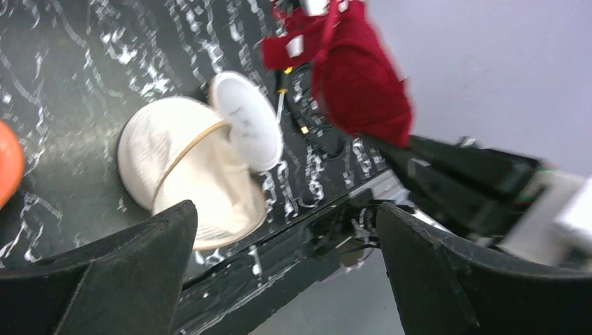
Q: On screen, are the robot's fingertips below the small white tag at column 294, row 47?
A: Yes.
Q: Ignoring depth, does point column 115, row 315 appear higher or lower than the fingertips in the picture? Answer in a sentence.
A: Point column 115, row 315 is lower in the picture.
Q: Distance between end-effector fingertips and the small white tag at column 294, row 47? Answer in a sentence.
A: The Euclidean distance from the gripper fingertips to the small white tag at column 294, row 47 is 6.6 in.
